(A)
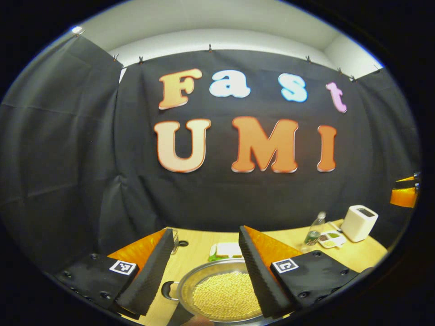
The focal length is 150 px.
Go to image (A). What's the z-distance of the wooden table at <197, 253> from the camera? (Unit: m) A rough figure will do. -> I'd estimate 0.50 m.
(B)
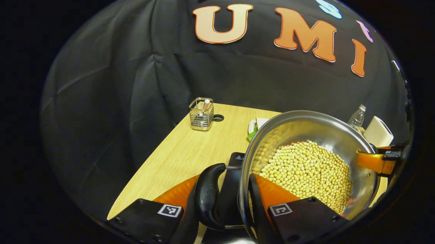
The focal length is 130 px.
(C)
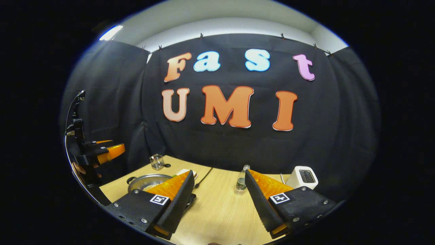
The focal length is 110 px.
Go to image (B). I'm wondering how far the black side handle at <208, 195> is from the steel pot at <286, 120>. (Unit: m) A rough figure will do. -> It comes to 0.17 m.
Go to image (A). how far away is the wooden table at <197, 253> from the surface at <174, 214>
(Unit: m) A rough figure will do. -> That's roughly 0.32 m.
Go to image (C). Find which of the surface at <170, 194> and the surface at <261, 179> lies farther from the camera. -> The surface at <261, 179>.
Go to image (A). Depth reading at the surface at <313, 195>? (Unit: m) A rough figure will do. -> 0.67 m from the camera.
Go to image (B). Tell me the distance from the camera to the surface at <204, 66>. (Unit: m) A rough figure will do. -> I'd estimate 0.57 m.
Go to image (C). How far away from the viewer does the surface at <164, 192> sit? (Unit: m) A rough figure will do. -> 0.08 m, roughly.
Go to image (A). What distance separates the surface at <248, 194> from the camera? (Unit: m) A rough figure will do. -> 0.70 m or so.
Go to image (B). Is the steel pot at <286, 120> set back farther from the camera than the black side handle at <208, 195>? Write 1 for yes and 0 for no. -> 1
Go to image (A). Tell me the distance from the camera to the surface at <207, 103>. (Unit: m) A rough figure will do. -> Approximately 0.66 m.
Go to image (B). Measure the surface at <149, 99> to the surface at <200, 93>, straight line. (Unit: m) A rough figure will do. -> About 0.29 m apart.
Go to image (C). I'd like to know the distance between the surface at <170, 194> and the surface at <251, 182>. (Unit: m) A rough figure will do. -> That's roughly 0.08 m.
